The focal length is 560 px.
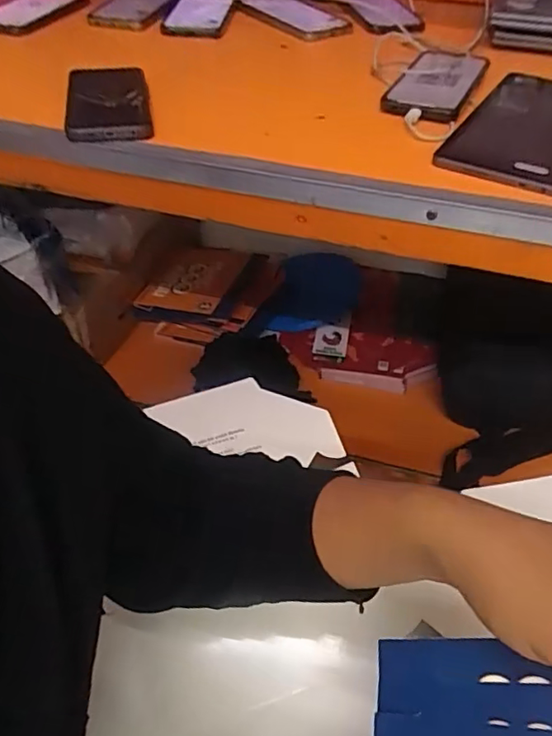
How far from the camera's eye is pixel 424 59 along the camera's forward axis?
69.7cm

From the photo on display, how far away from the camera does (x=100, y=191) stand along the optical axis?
0.570 meters

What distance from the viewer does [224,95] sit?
2.731 ft

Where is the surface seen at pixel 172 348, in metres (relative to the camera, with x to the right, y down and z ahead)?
(-0.213, -0.032, 1.188)

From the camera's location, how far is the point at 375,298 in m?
1.201

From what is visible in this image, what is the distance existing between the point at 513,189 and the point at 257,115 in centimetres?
42.3

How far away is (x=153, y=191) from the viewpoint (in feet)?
1.809

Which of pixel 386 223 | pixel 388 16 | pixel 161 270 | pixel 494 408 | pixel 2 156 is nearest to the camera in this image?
pixel 386 223

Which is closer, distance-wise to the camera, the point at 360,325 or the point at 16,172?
the point at 16,172

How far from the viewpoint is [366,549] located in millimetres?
275

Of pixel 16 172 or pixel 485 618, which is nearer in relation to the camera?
pixel 485 618

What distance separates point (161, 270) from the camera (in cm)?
127.5

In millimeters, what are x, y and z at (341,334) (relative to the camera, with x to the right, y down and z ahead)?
(133, -60, 1152)

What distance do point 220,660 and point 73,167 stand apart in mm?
462

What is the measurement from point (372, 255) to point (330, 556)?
108.7 cm

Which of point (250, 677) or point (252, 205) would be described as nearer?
point (250, 677)

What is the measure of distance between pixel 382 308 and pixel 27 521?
1.007 metres

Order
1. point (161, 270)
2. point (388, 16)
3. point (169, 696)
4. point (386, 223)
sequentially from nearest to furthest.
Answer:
1. point (169, 696)
2. point (386, 223)
3. point (388, 16)
4. point (161, 270)

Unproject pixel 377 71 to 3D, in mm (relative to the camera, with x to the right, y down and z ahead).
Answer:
(119, -334, 705)

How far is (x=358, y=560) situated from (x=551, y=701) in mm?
106

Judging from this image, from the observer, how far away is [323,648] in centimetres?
43.0

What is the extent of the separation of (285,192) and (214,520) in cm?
30.6

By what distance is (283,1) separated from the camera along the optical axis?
2.832 feet
